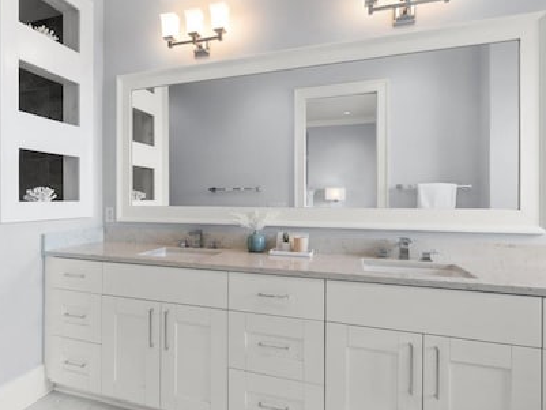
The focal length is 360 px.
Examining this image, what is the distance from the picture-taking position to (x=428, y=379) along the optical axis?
1.42 meters

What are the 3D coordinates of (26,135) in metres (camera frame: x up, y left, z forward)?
(0.37, 1.31, 1.75)

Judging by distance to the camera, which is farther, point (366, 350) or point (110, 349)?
point (110, 349)

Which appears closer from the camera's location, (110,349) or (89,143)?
(110,349)

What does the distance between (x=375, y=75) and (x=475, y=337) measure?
130 centimetres

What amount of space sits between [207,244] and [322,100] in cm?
108

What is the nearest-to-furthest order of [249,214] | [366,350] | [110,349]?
[366,350] → [110,349] → [249,214]

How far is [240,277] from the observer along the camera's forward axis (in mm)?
1603

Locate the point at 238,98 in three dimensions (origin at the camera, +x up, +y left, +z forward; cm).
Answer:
(64, 22, 219)

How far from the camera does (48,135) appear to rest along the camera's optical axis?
1902 mm

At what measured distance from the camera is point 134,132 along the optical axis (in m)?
2.36

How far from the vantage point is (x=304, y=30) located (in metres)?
2.10

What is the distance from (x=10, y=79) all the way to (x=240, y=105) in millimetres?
1233

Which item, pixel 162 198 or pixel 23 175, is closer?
pixel 23 175

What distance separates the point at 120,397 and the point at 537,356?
5.72 feet

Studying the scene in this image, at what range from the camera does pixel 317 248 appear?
209cm

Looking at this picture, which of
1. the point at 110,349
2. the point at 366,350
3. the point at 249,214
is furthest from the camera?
the point at 249,214

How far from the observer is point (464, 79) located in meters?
1.92

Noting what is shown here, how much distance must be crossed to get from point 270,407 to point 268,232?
3.01 feet

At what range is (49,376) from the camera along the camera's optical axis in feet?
6.14

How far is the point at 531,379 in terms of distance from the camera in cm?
136

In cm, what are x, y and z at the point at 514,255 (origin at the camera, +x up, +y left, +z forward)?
(-23, -109, 187)

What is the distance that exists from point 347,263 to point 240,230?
0.72m
